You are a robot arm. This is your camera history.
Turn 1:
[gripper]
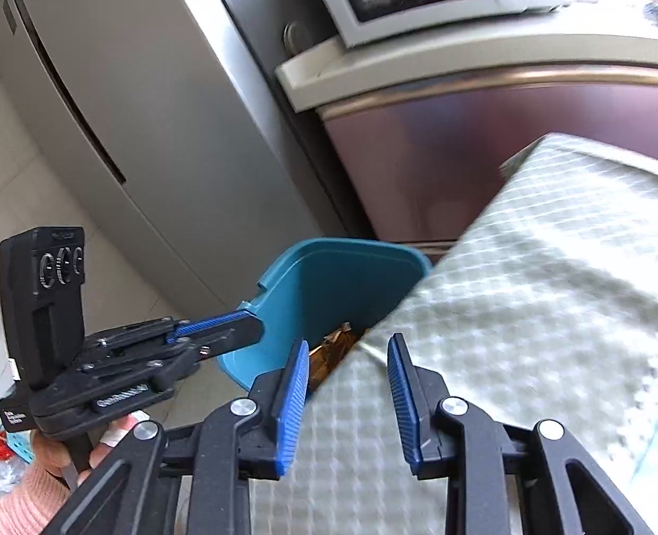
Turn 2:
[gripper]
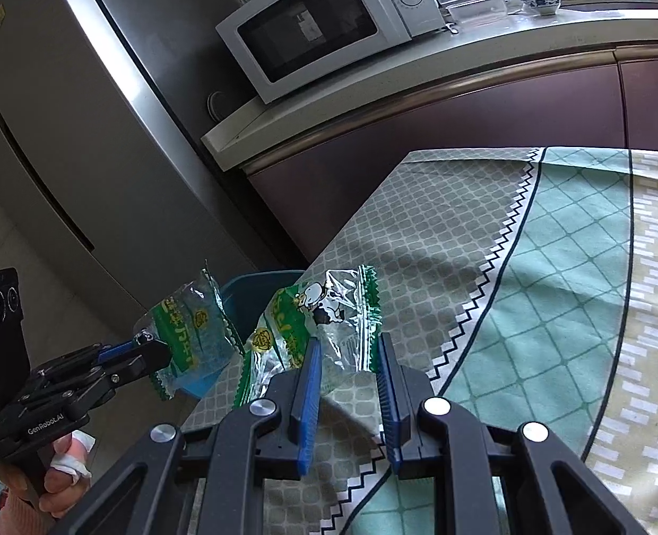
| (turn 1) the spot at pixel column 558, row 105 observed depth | 33.0 cm |
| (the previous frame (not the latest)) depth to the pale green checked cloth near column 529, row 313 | 15.7 cm |
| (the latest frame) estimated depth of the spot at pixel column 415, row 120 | 47.0 cm |
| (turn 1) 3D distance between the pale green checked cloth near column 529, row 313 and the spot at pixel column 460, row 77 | 37.0 cm |
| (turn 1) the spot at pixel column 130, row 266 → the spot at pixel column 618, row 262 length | 144.4 cm |
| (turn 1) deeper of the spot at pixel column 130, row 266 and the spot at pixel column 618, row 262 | the spot at pixel column 130, row 266 |
